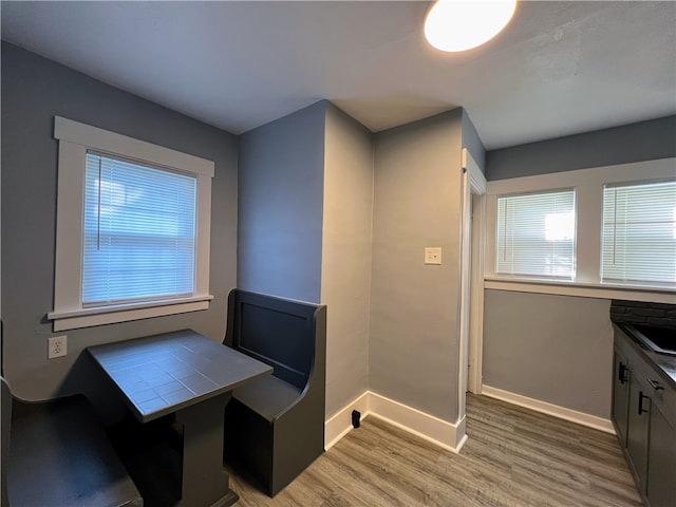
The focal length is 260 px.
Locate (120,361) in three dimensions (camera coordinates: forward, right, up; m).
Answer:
(1.54, -1.26, -0.63)

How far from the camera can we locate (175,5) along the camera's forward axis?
117 cm

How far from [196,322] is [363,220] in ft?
5.50

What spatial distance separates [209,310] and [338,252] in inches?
50.8

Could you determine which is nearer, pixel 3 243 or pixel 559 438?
pixel 3 243

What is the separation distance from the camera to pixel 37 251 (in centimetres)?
153

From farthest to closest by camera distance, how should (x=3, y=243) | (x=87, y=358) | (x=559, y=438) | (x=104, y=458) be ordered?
(x=559, y=438)
(x=87, y=358)
(x=3, y=243)
(x=104, y=458)

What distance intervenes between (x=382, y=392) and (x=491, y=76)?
2.42 m

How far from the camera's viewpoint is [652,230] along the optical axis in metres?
2.04

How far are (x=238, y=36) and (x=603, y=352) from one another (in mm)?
3375

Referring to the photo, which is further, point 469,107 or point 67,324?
point 469,107

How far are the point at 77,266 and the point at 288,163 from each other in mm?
1544

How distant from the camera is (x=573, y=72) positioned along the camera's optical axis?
5.06 feet

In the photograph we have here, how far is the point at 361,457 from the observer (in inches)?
71.1

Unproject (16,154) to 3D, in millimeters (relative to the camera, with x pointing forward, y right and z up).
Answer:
(1455, -1771, 544)

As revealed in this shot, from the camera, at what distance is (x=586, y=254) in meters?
2.25

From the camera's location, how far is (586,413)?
7.25ft

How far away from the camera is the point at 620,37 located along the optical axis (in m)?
1.28

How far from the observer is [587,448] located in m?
1.92

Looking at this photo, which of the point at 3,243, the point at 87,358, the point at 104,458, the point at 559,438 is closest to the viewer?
the point at 104,458

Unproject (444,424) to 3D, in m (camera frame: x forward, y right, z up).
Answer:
(1.94, 0.78, -1.25)

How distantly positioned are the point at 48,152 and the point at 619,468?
13.4 feet

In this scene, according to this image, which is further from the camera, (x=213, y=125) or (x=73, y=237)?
(x=213, y=125)
